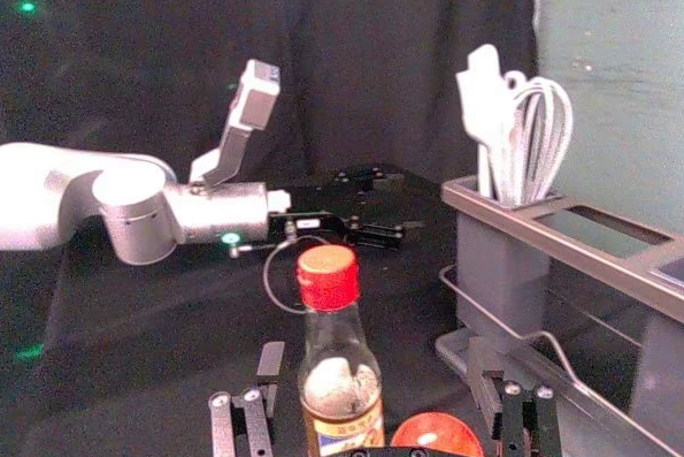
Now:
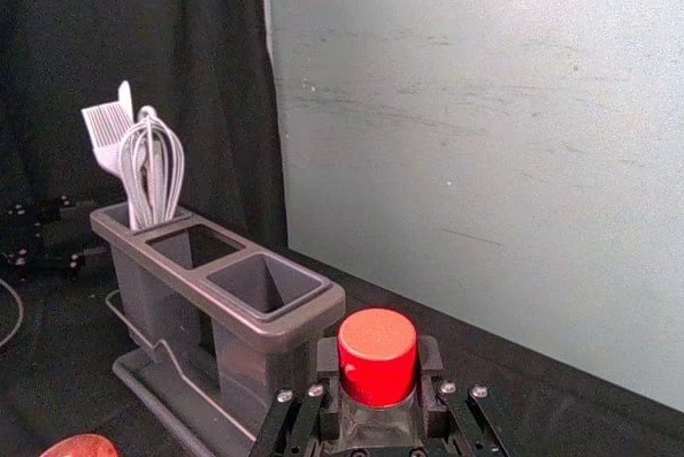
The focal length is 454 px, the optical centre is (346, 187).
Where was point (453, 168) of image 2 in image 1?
out of view
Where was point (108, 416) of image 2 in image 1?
[437, 395]
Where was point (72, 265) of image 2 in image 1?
[398, 236]
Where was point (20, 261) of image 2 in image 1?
[354, 227]
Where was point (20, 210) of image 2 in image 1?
[344, 177]
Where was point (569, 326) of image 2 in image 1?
out of view
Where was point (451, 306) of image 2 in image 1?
out of view
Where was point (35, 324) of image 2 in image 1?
hidden
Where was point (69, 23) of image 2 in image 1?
[351, 9]
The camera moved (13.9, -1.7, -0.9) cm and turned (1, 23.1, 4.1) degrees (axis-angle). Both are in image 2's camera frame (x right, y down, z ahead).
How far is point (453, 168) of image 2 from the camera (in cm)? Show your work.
In image 1: out of view, so can't triangulate
Depth by eye ≈ 79.2 cm
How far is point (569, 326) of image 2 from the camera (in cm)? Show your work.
In image 1: out of view, so can't triangulate
Depth by eye ≈ 73.9 cm
